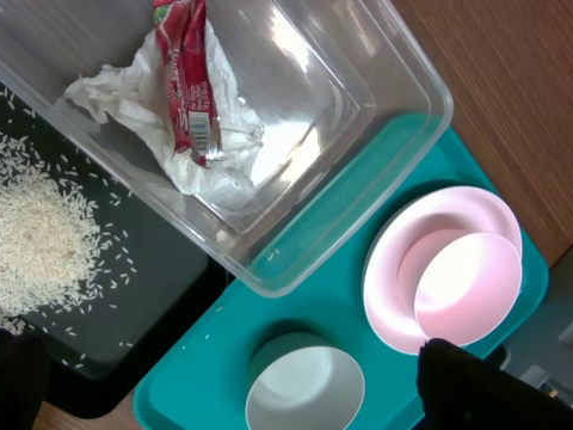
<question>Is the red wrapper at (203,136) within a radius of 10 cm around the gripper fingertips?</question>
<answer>Nope</answer>
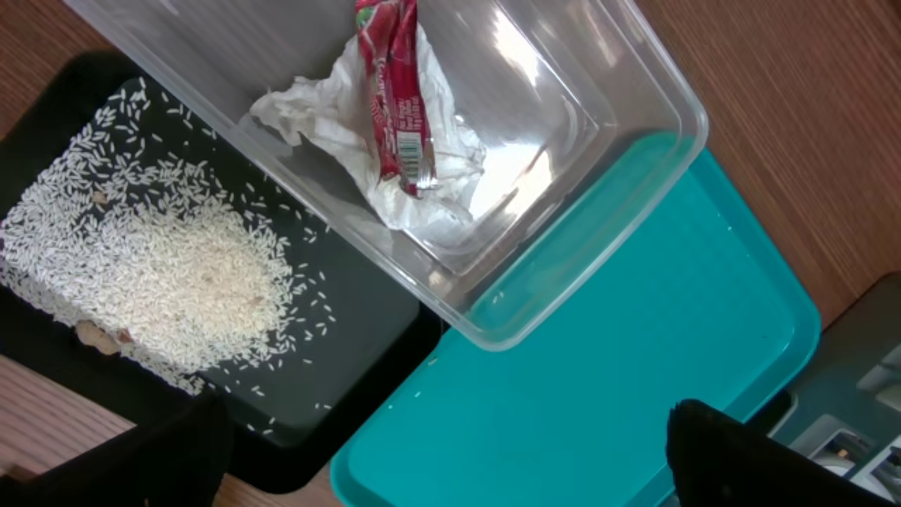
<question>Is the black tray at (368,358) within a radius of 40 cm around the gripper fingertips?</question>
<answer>Yep</answer>
